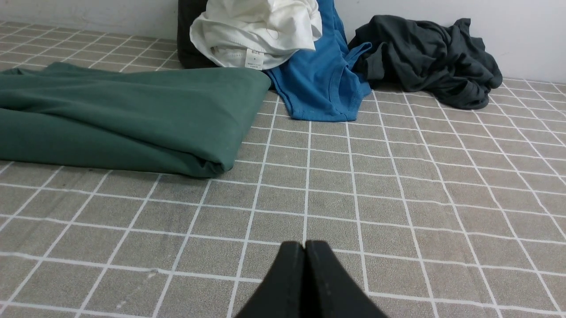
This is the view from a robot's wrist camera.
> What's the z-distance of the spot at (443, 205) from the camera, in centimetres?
37.0
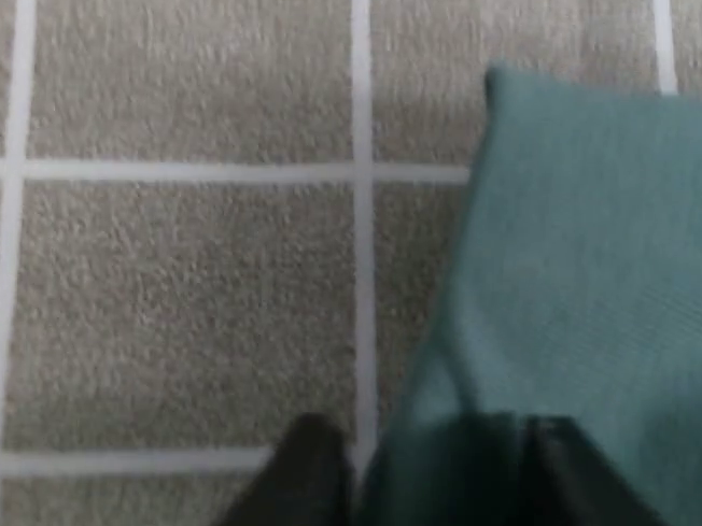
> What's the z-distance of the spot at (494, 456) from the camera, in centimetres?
11.6
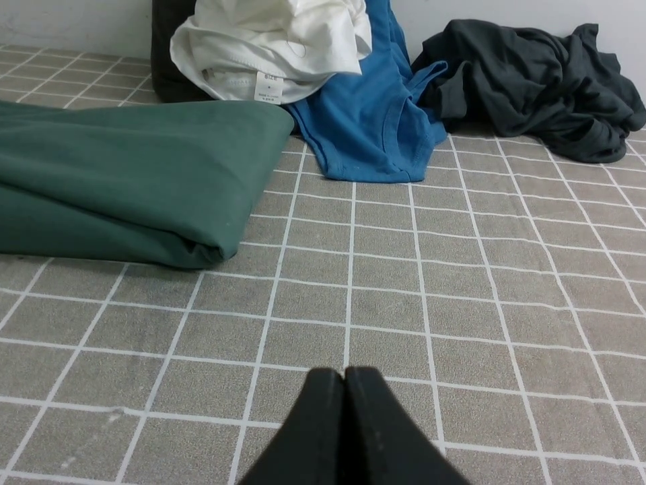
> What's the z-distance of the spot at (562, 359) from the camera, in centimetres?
33.3
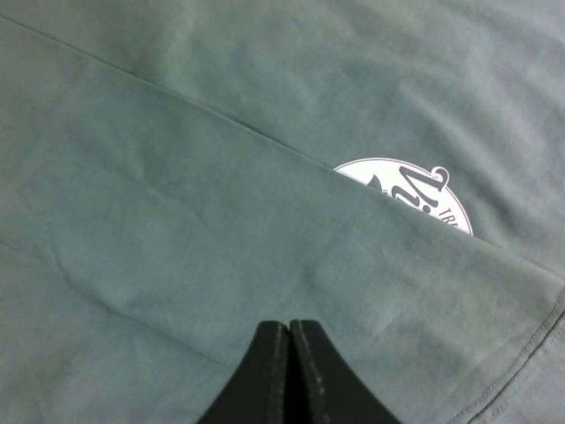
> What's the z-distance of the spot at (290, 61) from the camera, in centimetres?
27.1
